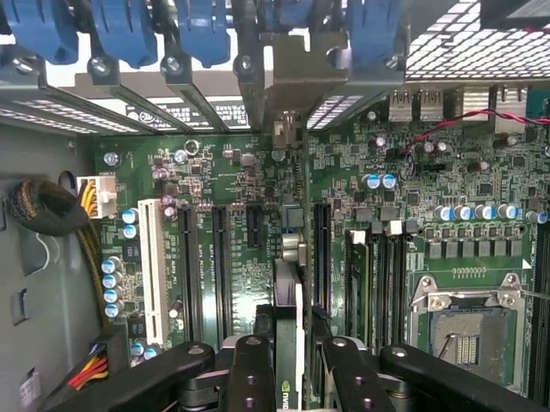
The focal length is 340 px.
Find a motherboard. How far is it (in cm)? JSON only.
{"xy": [417, 231], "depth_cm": 21.2}
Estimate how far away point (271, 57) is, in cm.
9.5
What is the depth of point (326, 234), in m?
0.207
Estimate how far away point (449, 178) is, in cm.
20.9
